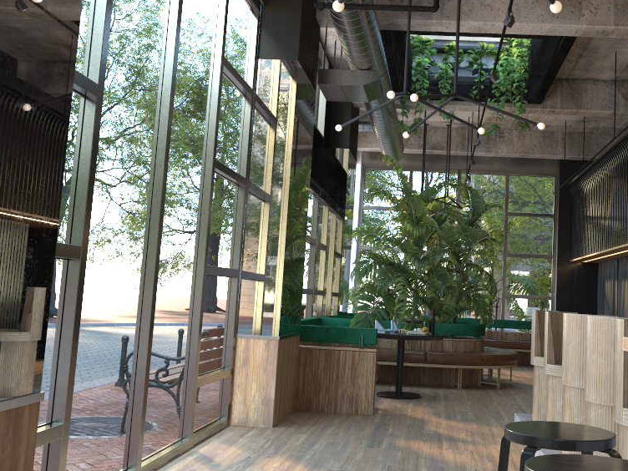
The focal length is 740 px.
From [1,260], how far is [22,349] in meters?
0.33

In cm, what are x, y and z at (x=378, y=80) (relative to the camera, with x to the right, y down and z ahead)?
(67, -163, 772)

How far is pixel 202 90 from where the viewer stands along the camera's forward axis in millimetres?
5612

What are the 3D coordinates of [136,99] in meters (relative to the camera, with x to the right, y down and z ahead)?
(-1.03, -0.80, 4.48)

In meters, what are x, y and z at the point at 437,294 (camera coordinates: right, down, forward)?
(1.80, 0.86, 10.75)

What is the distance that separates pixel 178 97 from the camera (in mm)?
5134

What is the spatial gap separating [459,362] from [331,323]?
189 cm

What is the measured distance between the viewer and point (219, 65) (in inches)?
229

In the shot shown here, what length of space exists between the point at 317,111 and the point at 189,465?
6.05m

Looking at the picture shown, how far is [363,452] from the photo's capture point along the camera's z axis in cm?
564

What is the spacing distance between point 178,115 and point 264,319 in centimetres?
220

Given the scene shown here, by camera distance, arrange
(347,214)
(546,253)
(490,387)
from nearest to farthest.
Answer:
(490,387)
(347,214)
(546,253)

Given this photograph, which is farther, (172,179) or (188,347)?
(188,347)

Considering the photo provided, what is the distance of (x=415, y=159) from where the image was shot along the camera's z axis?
48.3 ft

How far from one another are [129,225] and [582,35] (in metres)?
5.21

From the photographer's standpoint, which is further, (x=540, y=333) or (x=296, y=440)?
(x=540, y=333)

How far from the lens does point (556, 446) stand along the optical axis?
254 centimetres

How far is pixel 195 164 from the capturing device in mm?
5562

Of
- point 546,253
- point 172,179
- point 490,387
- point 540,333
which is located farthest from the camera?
point 546,253

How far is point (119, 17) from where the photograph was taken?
4.19 metres

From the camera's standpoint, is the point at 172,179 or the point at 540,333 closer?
the point at 172,179

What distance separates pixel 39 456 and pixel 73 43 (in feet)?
6.42

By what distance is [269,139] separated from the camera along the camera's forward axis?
22.3 ft
